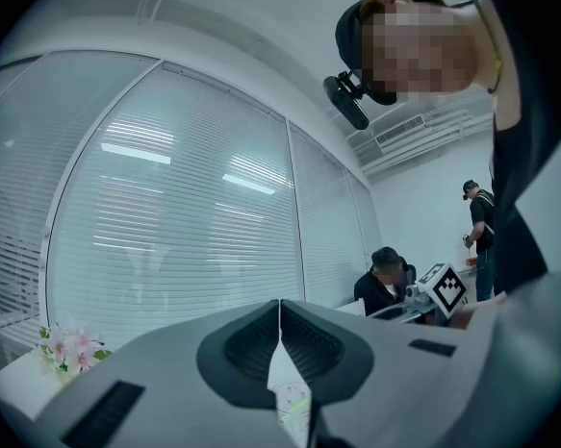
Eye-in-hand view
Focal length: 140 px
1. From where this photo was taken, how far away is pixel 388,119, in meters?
Depth: 1.943 m.
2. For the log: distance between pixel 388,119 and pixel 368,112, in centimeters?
It comes to 45.2 cm.
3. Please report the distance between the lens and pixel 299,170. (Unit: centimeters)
I'd say 105.5 cm.
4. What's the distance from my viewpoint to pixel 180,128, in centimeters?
53.2 cm.
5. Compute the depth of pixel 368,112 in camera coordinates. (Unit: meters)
1.902 m or so.
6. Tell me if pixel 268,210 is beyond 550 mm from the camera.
Yes
